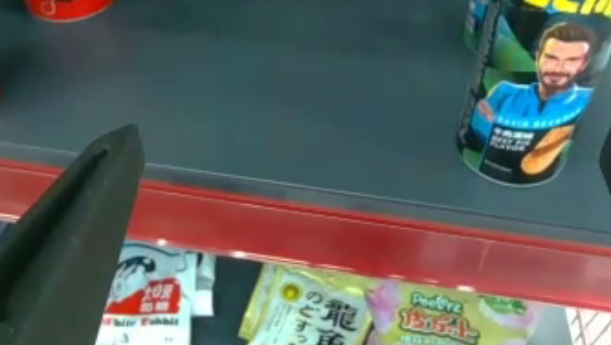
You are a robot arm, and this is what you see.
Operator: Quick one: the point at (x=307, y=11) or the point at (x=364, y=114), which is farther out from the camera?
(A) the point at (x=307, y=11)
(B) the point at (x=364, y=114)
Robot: A
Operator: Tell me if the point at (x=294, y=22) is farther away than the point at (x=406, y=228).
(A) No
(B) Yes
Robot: B
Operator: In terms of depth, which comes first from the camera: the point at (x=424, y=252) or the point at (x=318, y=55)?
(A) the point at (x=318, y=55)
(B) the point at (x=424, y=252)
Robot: B
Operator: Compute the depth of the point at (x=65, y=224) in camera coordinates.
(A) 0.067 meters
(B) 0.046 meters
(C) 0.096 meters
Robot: C
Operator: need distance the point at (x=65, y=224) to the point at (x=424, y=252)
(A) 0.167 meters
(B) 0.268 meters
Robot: B
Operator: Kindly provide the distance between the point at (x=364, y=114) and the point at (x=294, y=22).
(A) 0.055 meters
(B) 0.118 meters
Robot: B
